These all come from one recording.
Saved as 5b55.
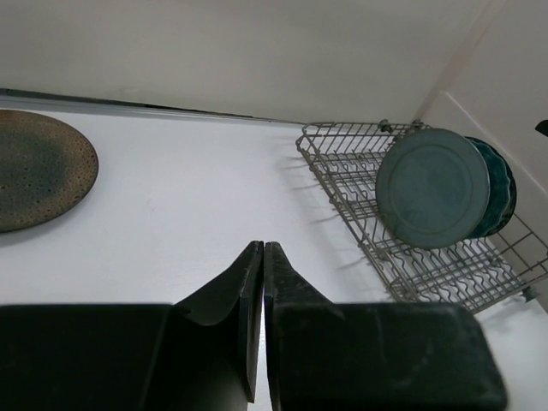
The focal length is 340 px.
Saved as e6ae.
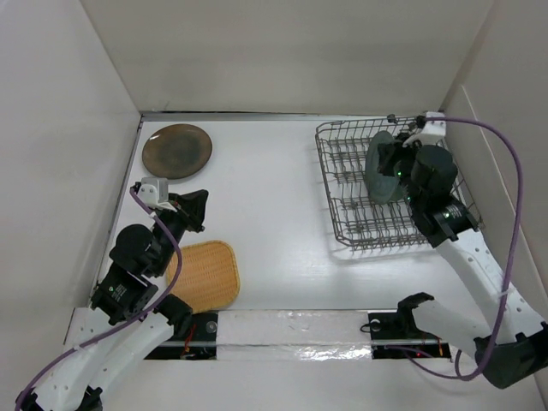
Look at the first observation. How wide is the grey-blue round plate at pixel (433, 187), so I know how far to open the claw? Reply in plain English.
It's about 0.21 m across.
